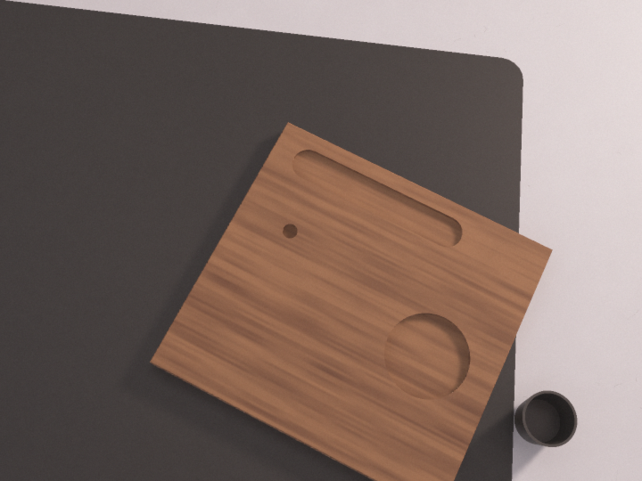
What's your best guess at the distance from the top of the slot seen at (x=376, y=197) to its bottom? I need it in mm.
~3 mm.
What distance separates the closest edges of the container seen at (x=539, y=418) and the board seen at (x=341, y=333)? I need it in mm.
~19 mm.
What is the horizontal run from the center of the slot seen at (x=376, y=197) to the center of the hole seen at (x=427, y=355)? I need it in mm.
~105 mm.
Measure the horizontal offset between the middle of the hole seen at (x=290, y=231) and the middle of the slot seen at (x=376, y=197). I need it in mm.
~60 mm.
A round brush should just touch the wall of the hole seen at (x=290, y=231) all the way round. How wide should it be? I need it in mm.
~10 mm.
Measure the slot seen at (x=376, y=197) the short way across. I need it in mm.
~21 mm.
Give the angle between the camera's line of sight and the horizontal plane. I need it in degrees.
~73 degrees.
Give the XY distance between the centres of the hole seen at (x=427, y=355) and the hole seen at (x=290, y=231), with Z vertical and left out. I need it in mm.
~114 mm.
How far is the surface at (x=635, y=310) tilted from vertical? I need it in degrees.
~90 degrees.
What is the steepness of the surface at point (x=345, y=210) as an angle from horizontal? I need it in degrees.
~0 degrees.
